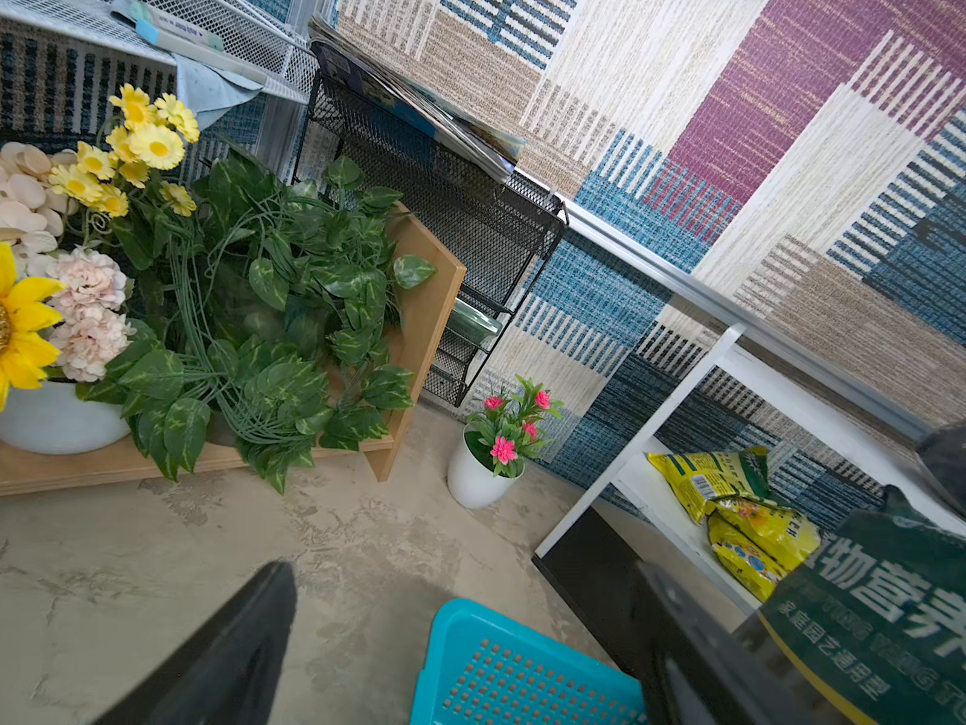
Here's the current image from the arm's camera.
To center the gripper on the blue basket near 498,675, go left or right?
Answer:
right
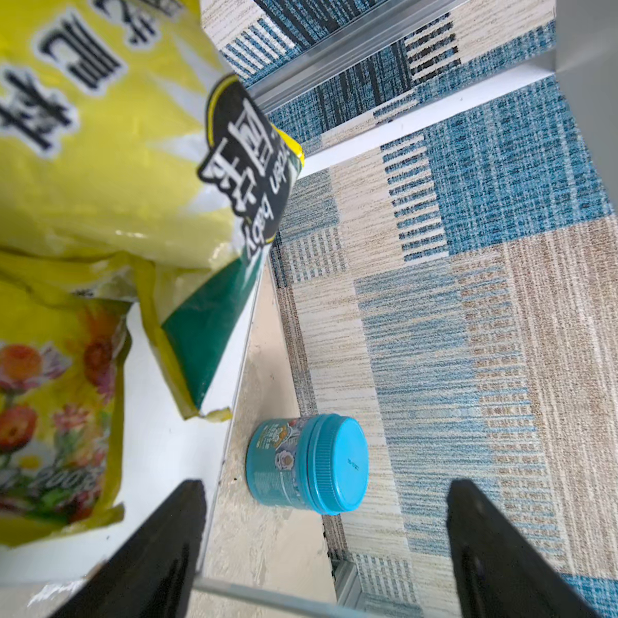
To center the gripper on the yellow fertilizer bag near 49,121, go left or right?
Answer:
left
